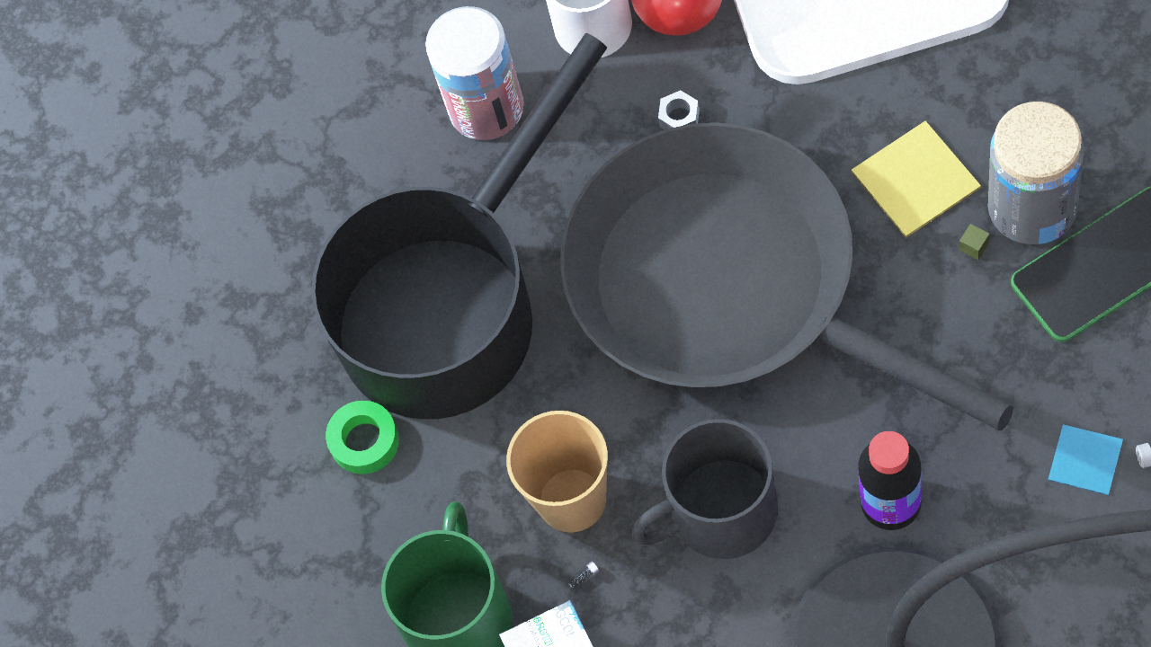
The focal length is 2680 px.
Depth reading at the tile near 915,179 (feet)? 7.4 ft
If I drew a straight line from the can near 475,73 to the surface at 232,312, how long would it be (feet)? 1.0 ft
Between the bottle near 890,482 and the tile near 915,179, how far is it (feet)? 1.0 ft
